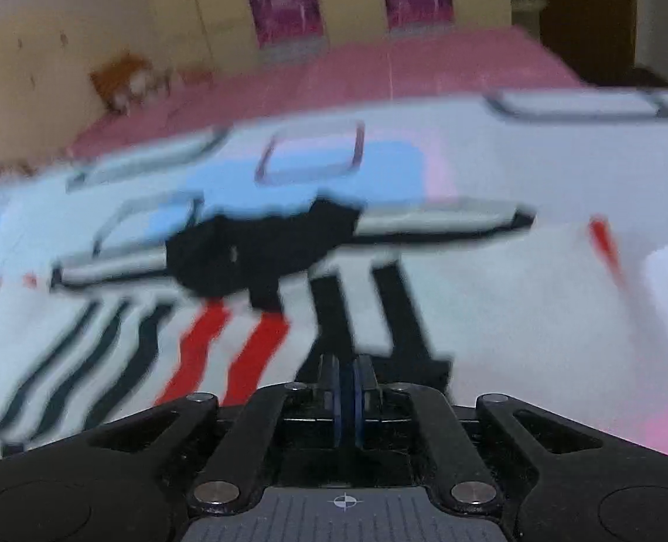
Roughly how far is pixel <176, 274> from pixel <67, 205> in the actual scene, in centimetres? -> Just about 28.2 centimetres.
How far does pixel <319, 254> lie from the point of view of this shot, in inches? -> The camera is 11.9 inches from pixel <319, 254>.
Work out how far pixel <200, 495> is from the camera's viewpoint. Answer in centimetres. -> Depth: 5.6 centimetres.
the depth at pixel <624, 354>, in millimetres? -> Approximately 190 millimetres.
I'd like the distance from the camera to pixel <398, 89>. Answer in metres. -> About 1.223 metres from the camera.
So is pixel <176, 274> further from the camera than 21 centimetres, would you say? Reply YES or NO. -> YES
